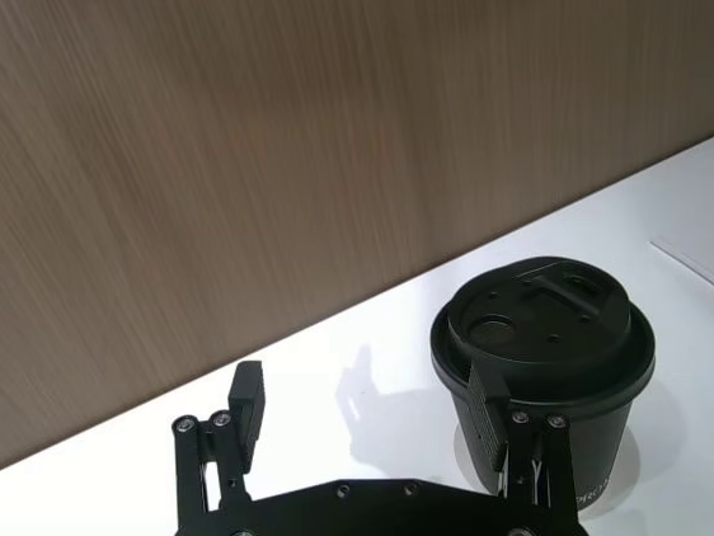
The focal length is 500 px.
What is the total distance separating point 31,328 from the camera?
0.321 m

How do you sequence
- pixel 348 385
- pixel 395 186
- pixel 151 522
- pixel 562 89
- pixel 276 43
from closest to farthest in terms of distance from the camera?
1. pixel 151 522
2. pixel 276 43
3. pixel 348 385
4. pixel 395 186
5. pixel 562 89

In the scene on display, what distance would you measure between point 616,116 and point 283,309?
1.233 feet

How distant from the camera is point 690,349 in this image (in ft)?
0.984

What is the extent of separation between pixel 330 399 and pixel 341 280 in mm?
109

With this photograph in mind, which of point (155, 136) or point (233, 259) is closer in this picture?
point (155, 136)

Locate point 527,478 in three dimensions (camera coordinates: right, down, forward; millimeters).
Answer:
(45, 56, 132)

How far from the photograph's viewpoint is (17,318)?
0.314m

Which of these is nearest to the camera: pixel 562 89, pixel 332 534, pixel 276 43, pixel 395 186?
pixel 332 534

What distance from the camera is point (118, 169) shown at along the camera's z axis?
308 millimetres

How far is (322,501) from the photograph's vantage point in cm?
11.5

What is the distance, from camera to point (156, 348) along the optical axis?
36.7cm

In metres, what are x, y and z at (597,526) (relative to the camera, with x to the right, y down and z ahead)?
(0.106, 0.114, 0.218)

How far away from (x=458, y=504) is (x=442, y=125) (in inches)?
13.41

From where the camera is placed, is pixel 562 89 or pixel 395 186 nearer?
pixel 395 186

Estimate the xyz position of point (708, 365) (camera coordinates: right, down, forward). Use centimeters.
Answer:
(20.2, 5.6, 28.7)

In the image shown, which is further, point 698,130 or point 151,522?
point 698,130

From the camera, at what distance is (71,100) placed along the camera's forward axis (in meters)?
0.281

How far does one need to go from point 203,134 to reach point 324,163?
0.293 feet

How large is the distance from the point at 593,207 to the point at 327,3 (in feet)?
1.036

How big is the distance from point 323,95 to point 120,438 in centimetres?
28.3

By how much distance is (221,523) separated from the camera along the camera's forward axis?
110 mm

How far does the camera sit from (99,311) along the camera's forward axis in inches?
13.28
